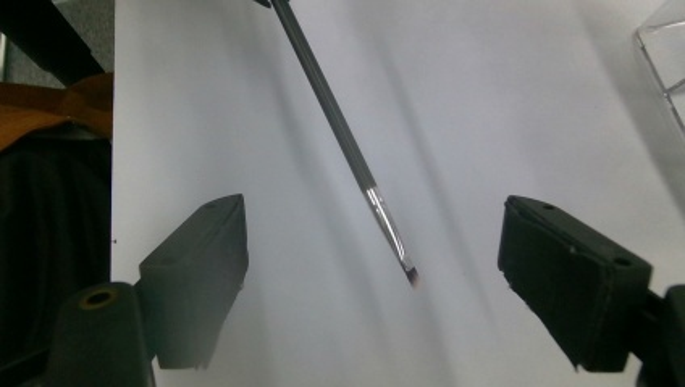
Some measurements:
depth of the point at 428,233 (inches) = 7.0
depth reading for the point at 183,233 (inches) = 3.0
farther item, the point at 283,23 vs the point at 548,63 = point at 548,63
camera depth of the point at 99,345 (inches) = 2.0
